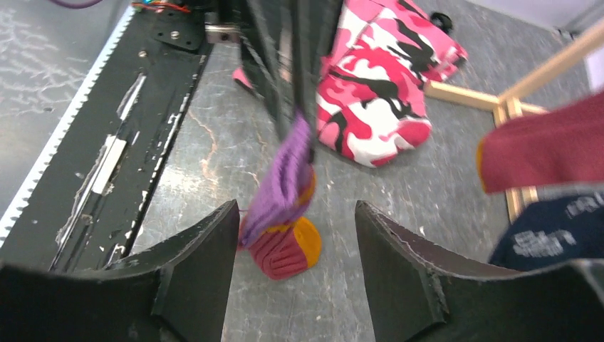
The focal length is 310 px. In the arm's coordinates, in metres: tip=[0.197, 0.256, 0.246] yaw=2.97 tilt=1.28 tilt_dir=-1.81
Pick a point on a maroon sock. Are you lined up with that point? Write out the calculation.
Maroon sock: pixel (542, 151)
Spot straight below the gripper: (297, 206)
Offset right in the image ≈ 0.205 m
Offset up in the image ≈ 0.066 m
Image right, in the arm's axes = (cos(yaw), sin(yaw)) = (cos(2.97), sin(2.97)) = (-0.985, 0.171)
Image up, in the arm's axes = (-sin(yaw), cos(yaw)) = (-0.171, -0.985)
Move = offset right × image right + offset up × image up = 0.205 × (-0.985, 0.171) + 0.066 × (-0.171, -0.985) = (-0.213, -0.030) m
New position = tip + move = (0.197, 0.256) + (-0.213, -0.030) = (-0.016, 0.226) m
Distance to move = √((-0.213)² + (-0.030)²) = 0.215 m
Lined up (within 0.02 m)? 0.215 ≥ 0.02, so no
